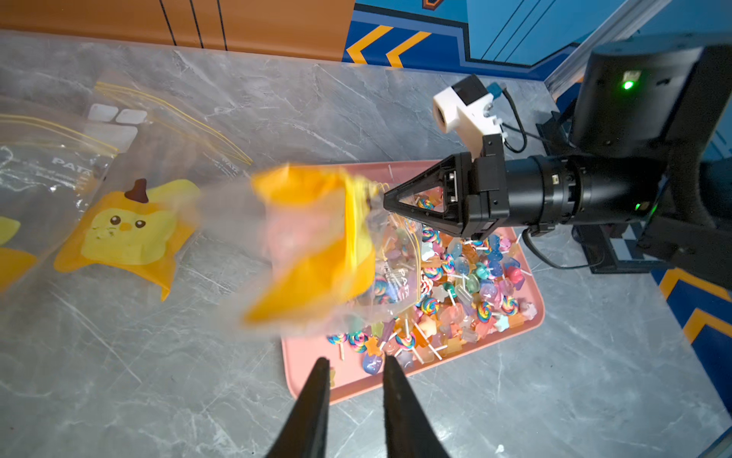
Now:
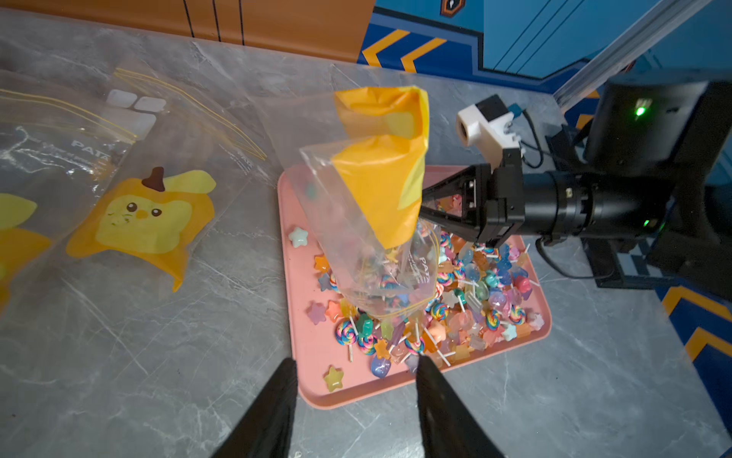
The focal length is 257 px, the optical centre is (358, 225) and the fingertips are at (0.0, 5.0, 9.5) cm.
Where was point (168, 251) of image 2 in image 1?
[153, 261]
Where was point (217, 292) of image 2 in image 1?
[208, 299]
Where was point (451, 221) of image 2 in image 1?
[433, 217]
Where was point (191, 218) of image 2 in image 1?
[177, 227]
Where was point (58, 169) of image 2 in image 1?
[41, 186]
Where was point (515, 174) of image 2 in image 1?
[497, 164]
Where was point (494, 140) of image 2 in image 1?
[474, 125]
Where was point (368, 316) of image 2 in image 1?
[357, 314]
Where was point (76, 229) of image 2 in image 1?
[61, 245]
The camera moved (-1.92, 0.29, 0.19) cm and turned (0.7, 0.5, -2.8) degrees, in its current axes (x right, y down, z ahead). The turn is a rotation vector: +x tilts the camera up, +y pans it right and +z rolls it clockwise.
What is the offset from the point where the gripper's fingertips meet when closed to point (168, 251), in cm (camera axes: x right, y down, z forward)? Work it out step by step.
Same point in image 1: (153, 261)
Lens distortion: small
Without the rotation = (153, 261) rotated by (-0.7, -0.5, 2.8) degrees = (147, 254)
Disparity in x = 147 − 168 = -21 px
Pixels from centre = 147 − 358 = -211 px
Depth = (focal length × move right − pixels from centre × move ahead) ÷ disparity = (257 × (-1.92) − (-211) × 0.19) ÷ (-21) = (-493.44 − (-40.09)) ÷ (-21) = -453.35 ÷ (-21) = 21.6 cm
Right of the camera = (x − centre x) × depth ÷ focal length = (168 − 358) × 21.6 ÷ 257 = -16.0 cm
Down from the camera = (y − centre y) × depth ÷ focal length = (251 − 225) × 21.6 ÷ 257 = 2.2 cm
Offset = (right, down, depth) − fingertips = (-16.0, 2.2, 21.6) − (0.0, 5.0, 9.5) = (-16.0, -2.8, 12.1) cm
Is that point where the fingertips would close? no
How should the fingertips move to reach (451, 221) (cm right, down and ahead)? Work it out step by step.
Same point in image 1: (433, 217)
Lens distortion: small
Without the rotation = (433, 217) rotated by (-0.7, -0.5, 2.8) degrees = (431, 224)
Disparity in x = 431 − 451 = -20 px
Pixels from centre = 431 − 358 = 73 px
Depth = (focal length × move right − pixels from centre × move ahead) ÷ disparity = (257 × (-1.92) − 73 × 0.19) ÷ (-20) = (-493.44 − 13.87) ÷ (-20) = -507.31 ÷ (-20) = 25.4 cm
Right of the camera = (x − centre x) × depth ÷ focal length = (451 − 358) × 25.4 ÷ 257 = 9.2 cm
Down from the camera = (y − centre y) × depth ÷ focal length = (221 − 225) × 25.4 ÷ 257 = -0.4 cm
Offset = (right, down, depth) − fingertips = (9.2, -0.4, 25.4) − (0.0, 5.0, 9.5) = (9.2, -5.4, 15.9) cm
Is that point where the fingertips would close? no
